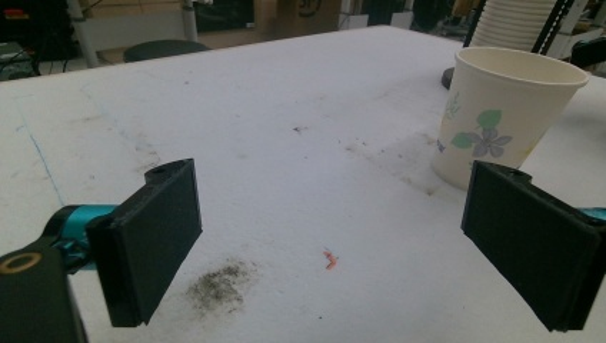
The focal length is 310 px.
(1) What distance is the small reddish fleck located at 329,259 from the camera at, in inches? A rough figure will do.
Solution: about 6 in
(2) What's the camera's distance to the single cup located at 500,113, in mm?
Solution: about 173 mm
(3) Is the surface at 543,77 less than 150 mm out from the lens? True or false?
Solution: false
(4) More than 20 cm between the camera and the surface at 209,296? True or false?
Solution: false
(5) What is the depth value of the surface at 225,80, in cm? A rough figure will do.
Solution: about 36 cm
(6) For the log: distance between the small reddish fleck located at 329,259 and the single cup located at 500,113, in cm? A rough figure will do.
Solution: about 13 cm
